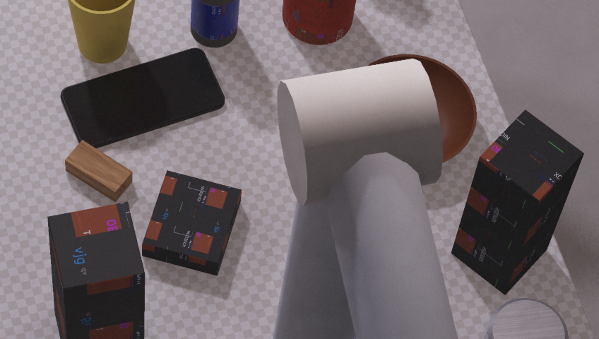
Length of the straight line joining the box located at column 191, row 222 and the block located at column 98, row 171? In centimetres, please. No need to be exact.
11
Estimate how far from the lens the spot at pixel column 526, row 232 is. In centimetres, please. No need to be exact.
190
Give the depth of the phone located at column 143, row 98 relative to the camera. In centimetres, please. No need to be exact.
208
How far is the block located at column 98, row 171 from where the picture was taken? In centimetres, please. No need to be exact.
203
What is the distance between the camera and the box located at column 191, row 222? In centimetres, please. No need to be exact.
200
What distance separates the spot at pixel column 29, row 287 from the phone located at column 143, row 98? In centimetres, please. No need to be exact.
23
